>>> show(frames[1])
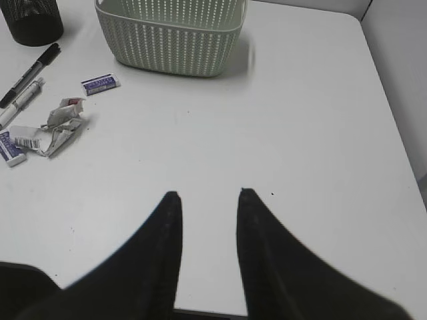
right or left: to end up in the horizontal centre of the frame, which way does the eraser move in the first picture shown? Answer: right
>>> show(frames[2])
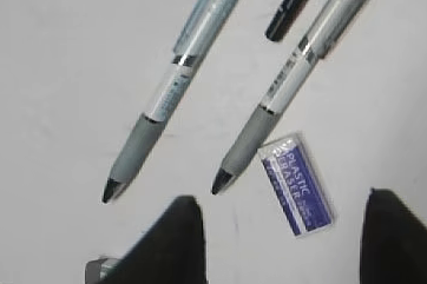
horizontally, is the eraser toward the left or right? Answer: right
